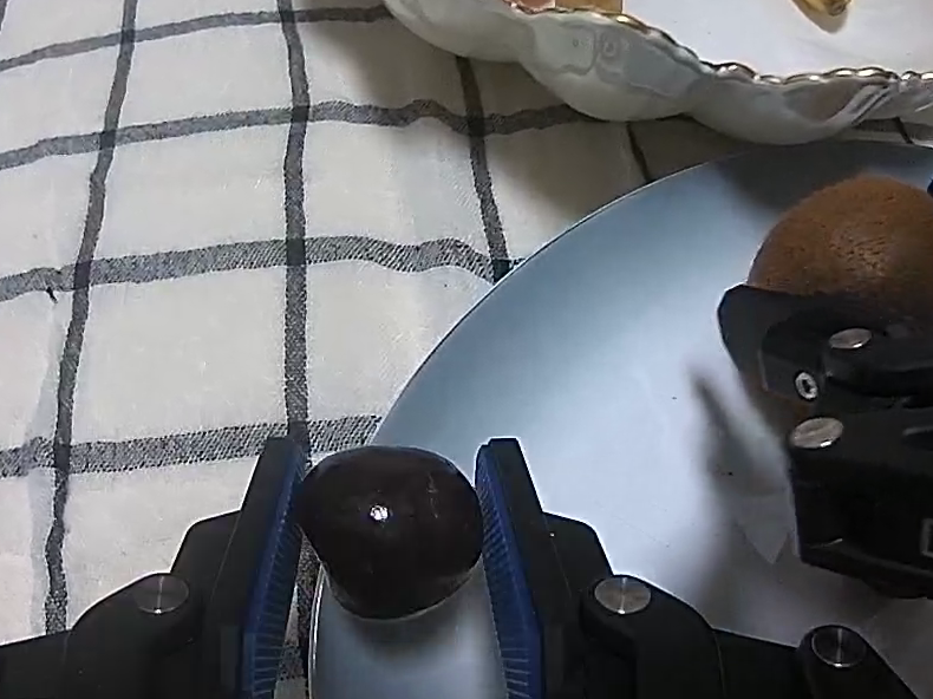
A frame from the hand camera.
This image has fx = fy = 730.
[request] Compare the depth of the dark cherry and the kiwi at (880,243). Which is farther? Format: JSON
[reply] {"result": "kiwi"}
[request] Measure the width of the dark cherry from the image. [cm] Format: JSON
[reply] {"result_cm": 2.5}
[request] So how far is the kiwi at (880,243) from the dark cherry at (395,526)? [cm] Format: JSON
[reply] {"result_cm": 11.7}
